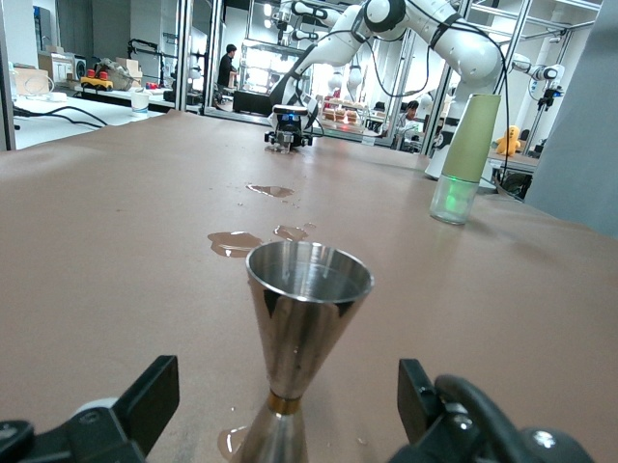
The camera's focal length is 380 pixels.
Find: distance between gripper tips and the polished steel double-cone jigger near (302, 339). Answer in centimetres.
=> Roughly 4.4 centimetres
